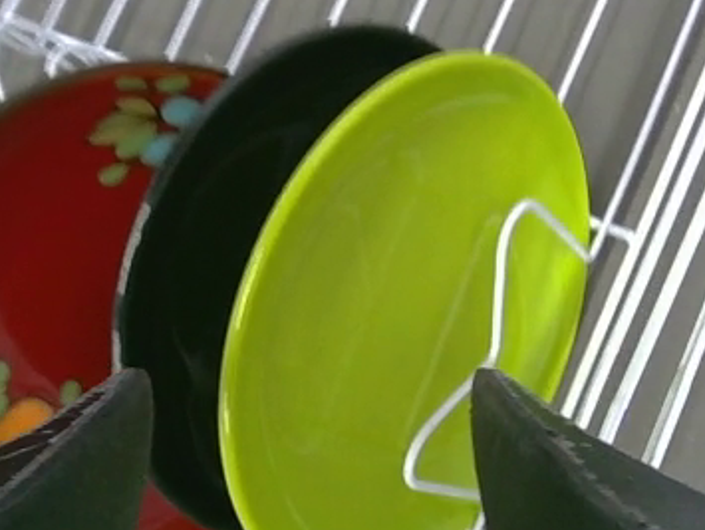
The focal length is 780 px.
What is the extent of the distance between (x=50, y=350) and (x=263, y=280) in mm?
74

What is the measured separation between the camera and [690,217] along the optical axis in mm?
278

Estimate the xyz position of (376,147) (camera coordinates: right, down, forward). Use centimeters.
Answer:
(0.5, -2.7, 18.0)

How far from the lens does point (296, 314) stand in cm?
17.5

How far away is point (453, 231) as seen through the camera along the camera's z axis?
211 mm

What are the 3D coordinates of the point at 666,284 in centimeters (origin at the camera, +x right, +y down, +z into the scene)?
(11.0, 0.7, 27.6)

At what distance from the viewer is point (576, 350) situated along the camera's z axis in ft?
0.910

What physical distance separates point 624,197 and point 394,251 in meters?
0.126

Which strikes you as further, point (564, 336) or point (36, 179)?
point (564, 336)

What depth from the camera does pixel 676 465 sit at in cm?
26.6

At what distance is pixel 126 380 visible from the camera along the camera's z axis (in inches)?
5.26

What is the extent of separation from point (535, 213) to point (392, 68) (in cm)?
5.8

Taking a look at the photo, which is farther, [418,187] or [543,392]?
[543,392]

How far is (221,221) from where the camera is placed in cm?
18.2

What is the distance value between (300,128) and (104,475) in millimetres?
105

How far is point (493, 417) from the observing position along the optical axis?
0.427ft

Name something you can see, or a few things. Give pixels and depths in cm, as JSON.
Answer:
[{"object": "green plate", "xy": [390, 314], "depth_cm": 20.0}]

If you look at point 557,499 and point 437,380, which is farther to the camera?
point 437,380
